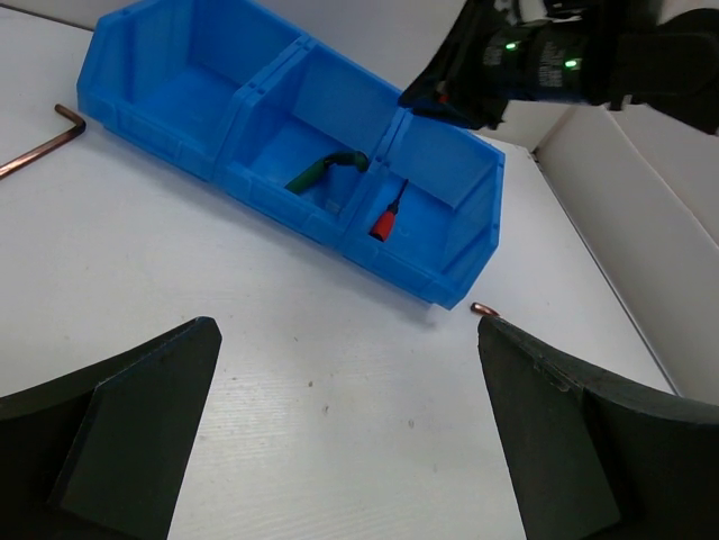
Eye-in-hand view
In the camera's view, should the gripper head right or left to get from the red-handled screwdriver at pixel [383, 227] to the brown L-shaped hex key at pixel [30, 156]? left
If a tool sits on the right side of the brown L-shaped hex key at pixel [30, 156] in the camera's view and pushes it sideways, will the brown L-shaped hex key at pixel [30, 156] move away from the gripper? yes
